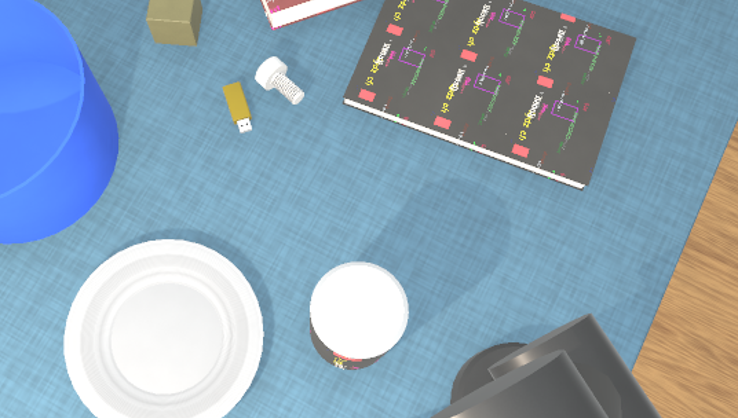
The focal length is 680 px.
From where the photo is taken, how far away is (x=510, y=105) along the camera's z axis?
2.217ft

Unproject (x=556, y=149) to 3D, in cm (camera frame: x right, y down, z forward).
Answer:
(17.4, -5.5, 66.5)

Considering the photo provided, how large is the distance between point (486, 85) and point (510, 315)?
0.727ft

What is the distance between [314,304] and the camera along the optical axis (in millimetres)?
504

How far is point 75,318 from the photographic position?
0.574 metres

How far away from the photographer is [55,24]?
0.564 meters

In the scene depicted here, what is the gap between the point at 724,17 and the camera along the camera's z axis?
74.1cm

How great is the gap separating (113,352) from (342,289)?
0.230m

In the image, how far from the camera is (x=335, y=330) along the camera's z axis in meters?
0.499

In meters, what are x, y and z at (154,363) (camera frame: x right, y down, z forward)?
(-0.190, 0.138, 0.580)

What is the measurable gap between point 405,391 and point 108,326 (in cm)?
27.2

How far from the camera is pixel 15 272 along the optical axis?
1.961 feet

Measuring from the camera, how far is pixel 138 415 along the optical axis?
1.828 ft
